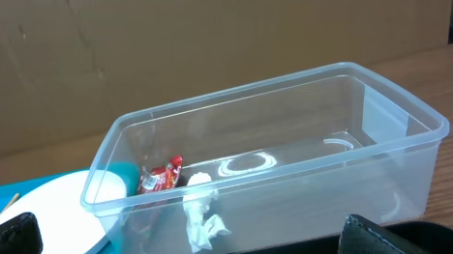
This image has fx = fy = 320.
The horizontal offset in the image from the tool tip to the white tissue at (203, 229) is 0.013 meters to the right.
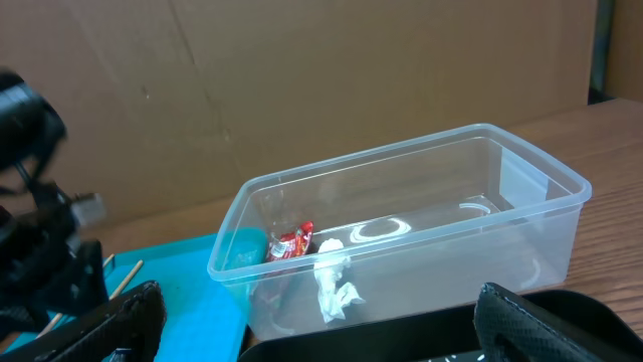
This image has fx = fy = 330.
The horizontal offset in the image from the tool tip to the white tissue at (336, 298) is 0.014 meters to the right.
